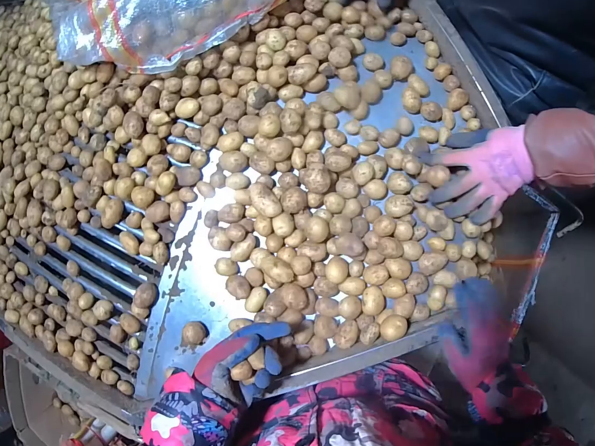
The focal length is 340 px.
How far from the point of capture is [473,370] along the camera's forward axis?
33.5 centimetres

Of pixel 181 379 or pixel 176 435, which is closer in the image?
pixel 176 435

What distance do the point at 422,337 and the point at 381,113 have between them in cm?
33.9

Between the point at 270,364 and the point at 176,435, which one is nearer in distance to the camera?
the point at 176,435

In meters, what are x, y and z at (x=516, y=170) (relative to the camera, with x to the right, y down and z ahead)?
(0.281, -0.078, 0.370)

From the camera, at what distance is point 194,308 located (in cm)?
47.4

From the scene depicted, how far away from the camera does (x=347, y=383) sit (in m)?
0.462

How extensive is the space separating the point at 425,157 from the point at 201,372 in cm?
40.5

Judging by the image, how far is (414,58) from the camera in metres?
0.486

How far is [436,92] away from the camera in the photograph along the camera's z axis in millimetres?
483

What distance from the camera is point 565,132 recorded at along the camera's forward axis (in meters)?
0.293

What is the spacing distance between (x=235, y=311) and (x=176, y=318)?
0.097m

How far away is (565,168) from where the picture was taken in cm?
30.2

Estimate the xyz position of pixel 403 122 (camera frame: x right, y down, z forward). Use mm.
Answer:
(150, -152, 464)

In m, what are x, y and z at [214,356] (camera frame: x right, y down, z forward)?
(-0.097, 0.144, 0.347)

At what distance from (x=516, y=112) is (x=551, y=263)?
2.968 ft

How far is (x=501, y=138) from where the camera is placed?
1.240 feet

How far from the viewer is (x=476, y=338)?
0.353 meters

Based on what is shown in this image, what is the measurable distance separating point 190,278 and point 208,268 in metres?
0.034

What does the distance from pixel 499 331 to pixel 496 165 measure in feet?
0.729
